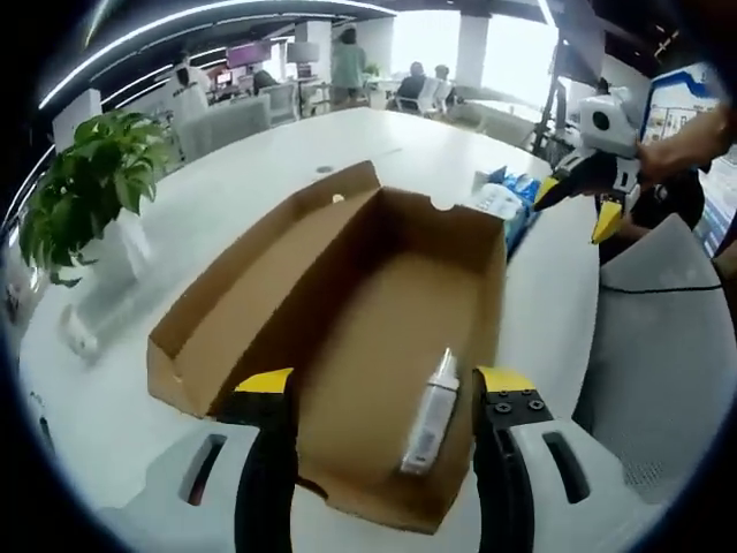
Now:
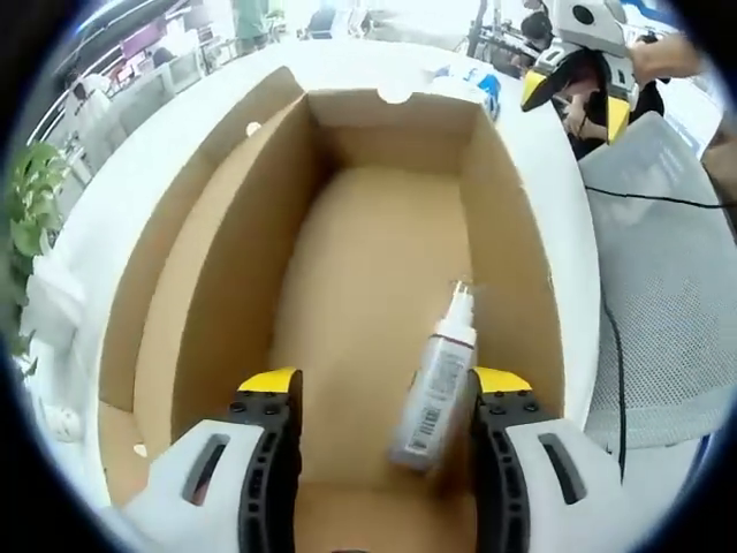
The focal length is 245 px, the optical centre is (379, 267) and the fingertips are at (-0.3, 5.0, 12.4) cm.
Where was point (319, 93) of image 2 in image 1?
[390, 190]
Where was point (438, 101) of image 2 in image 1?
[472, 214]
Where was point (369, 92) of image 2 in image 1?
[424, 198]
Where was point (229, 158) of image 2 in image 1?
[316, 213]
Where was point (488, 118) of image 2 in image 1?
[509, 231]
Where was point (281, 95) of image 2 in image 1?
[363, 182]
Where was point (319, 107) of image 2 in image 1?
[388, 200]
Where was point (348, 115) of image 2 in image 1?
[407, 210]
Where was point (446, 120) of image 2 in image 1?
[477, 230]
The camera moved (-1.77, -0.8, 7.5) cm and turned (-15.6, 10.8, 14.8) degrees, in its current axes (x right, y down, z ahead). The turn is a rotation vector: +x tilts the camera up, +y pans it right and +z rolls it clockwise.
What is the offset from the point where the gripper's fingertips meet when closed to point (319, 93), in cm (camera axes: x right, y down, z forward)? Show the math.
Same point in image 1: (390, 190)
Lens distortion: too large to triangulate
Estimated depth ≈ 16.5 cm
Right of the camera ≈ -5.1 cm
Down from the camera ≈ -14.7 cm
From the fingertips = (right, down, depth) − fingertips = (-5.1, -14.7, 16.5) − (-0.3, 5.0, 12.4) = (-4.8, -19.7, 4.1) cm
Is that point where the fingertips would close? no
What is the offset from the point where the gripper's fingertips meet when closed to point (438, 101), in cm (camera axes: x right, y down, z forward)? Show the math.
Same point in image 1: (472, 214)
Lens distortion: too large to triangulate
Estimated depth ≈ 16.6 cm
Right of the camera ≈ 4.9 cm
Down from the camera ≈ -13.8 cm
From the fingertips = (right, down, depth) − fingertips = (4.9, -13.8, 16.6) − (-0.3, 5.0, 12.4) = (5.2, -18.8, 4.2) cm
Is that point where the fingertips would close? no
